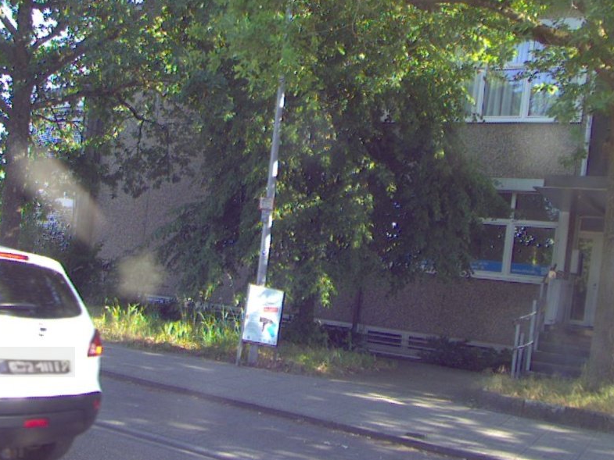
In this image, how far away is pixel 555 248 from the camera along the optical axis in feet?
62.7

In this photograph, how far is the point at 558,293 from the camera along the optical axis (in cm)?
1587

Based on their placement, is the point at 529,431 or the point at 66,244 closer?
the point at 529,431

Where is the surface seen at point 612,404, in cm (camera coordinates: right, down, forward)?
(395, 221, 1038)

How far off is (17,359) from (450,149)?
445 inches

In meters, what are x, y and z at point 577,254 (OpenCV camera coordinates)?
(6.28, 0.58, 18.78)

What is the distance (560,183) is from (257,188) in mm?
6025

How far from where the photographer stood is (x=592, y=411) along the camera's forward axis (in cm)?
1017

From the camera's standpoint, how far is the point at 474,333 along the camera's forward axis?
771 inches

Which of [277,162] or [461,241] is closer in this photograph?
[277,162]

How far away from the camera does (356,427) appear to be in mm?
8421

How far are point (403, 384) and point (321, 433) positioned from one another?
4.43m

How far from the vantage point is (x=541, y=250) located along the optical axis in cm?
2410

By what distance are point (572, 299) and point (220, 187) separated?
947 centimetres

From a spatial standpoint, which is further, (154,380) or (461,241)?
(461,241)

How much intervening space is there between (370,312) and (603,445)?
11.7 m

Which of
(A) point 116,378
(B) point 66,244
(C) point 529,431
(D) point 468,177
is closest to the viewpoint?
(A) point 116,378

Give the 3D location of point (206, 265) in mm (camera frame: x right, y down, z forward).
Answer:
(-1921, 666, 14539)

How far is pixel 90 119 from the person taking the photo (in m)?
22.5

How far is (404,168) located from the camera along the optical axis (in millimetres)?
16867

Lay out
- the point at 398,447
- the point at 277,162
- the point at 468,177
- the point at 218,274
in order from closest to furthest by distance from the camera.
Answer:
the point at 398,447 → the point at 277,162 → the point at 218,274 → the point at 468,177

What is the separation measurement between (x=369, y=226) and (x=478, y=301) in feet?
22.3

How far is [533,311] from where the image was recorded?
620 inches
